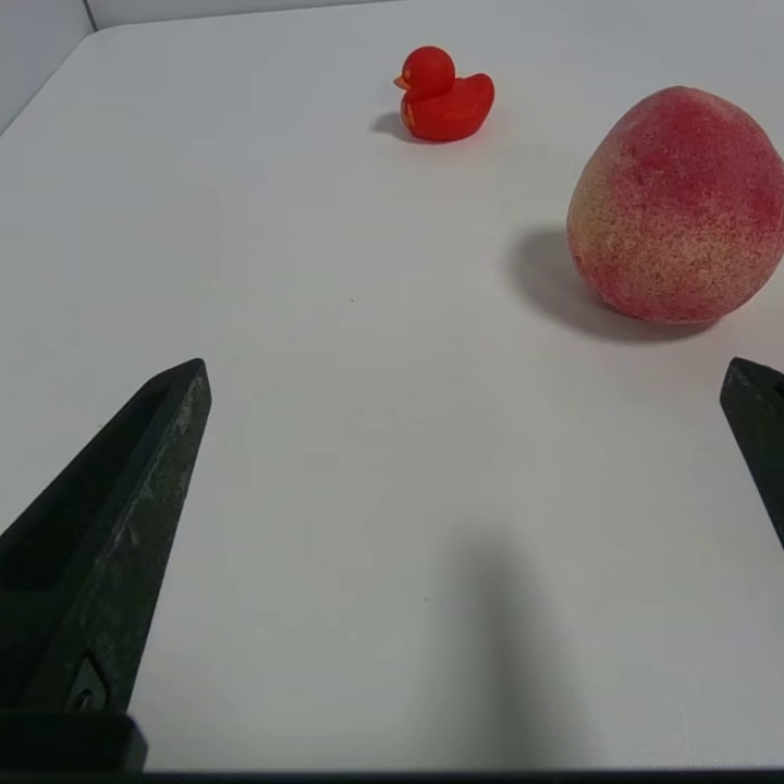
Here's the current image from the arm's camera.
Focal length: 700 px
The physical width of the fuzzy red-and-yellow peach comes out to 7.2 cm.
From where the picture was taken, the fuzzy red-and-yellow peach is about 22.0 cm away.
